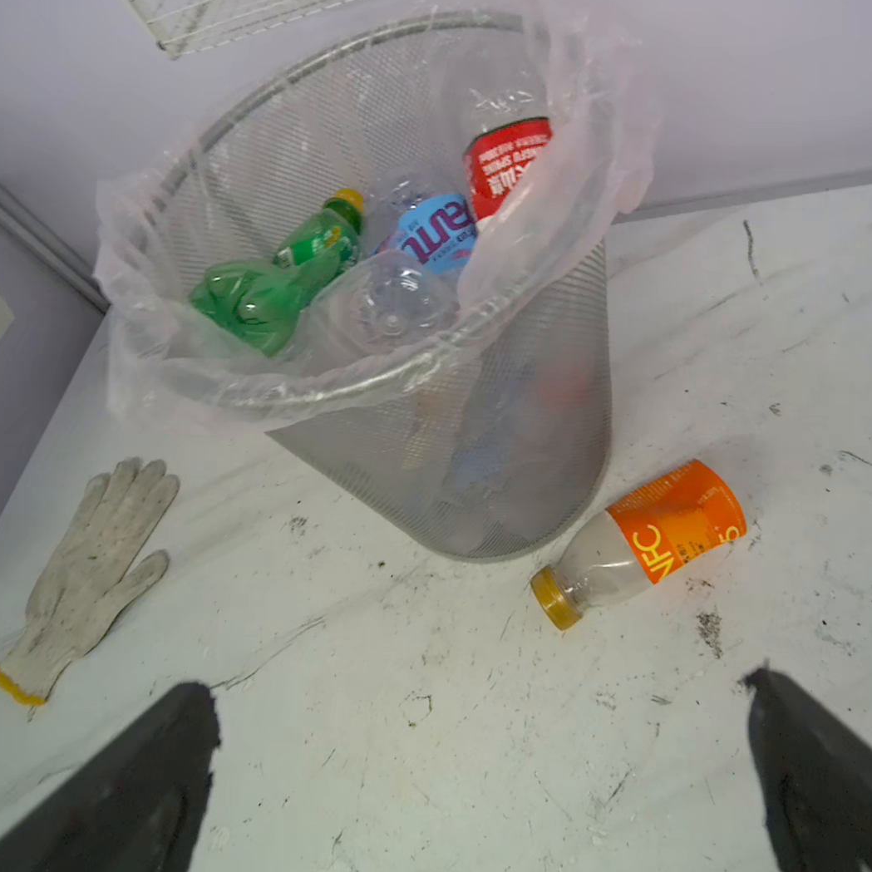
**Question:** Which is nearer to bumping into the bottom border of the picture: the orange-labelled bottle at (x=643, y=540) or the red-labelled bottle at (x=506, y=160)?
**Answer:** The orange-labelled bottle.

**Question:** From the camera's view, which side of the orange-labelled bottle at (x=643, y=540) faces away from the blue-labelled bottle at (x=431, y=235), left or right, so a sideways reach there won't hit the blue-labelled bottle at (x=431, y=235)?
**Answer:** Right.

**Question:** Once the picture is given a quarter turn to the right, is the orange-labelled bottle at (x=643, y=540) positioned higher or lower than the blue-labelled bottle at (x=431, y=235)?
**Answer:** Lower.

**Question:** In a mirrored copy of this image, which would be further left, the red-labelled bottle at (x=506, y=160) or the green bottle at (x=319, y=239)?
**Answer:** The red-labelled bottle.

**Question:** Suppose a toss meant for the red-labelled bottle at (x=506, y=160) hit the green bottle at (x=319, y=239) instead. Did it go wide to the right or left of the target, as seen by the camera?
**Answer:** Left.

